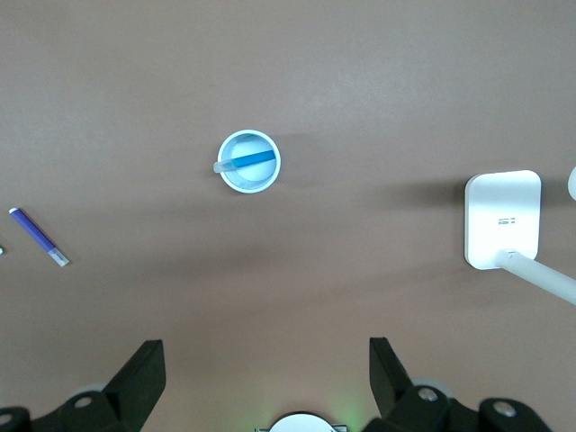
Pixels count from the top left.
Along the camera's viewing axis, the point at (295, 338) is 66.4cm out.
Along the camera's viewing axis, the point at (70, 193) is 61.3cm out.
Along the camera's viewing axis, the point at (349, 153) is 58.6cm out.
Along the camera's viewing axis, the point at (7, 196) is 61.8cm out.
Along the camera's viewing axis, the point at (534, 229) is 58.6cm out.
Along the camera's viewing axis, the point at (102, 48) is 55.9cm out.
